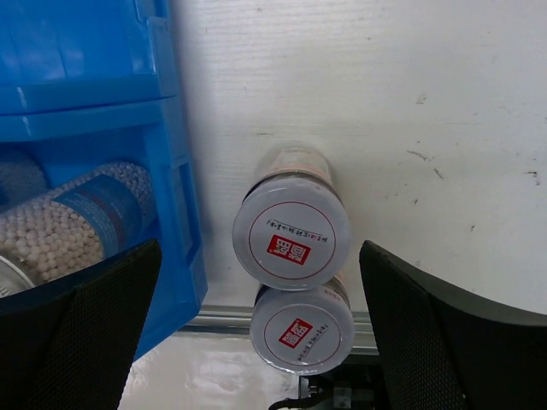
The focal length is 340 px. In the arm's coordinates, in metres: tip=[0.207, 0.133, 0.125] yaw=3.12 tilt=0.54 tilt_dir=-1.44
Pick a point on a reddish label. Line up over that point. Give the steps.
Reddish label: pixel (282, 247)
Going straight down, the gripper lands at: (265, 228)
Offset right in the picture ≈ 0.009 m
Offset up in the picture ≈ -0.010 m
Picture right, in the arm's axes = (cos(yaw), sin(yaw)) = (cos(3.12), sin(3.12)) = (-1.000, 0.022)
Picture up, in the arm's axes = (-sin(yaw), cos(yaw)) = (-0.022, -1.000)
Move = offset right * picture right + offset up * picture up = 0.009 * (-1.000, 0.022) + (-0.010) * (-0.022, -1.000) = (-0.009, 0.010) m
Target = tip + move = (0.207, 0.133) + (-0.009, 0.010) = (0.198, 0.143) m
Length of the move = sqrt((-0.009)^2 + 0.010^2) = 0.013 m
Lined up before the move (within 0.02 m)? 0.013 < 0.02, so yes
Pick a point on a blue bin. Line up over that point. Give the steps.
Blue bin: pixel (158, 147)
Going straight down, the gripper lands at: (265, 228)
Offset right in the picture ≈ -0.068 m
Offset up in the picture ≈ 0.034 m
Picture right, in the arm's axes = (cos(yaw), sin(yaw)) = (cos(3.12), sin(3.12)) = (-1.000, 0.022)
Picture up, in the arm's axes = (-sin(yaw), cos(yaw)) = (-0.022, -1.000)
Move = offset right * picture right + offset up * picture up = -0.068 * (-1.000, 0.022) + 0.034 * (-0.022, -1.000) = (0.067, -0.035) m
Target = tip + move = (0.207, 0.133) + (0.067, -0.035) = (0.274, 0.098) m
Length of the move = sqrt(0.067^2 + (-0.035)^2) = 0.076 m
Lined up before the move (within 0.02 m)? 0.076 >= 0.02, so no
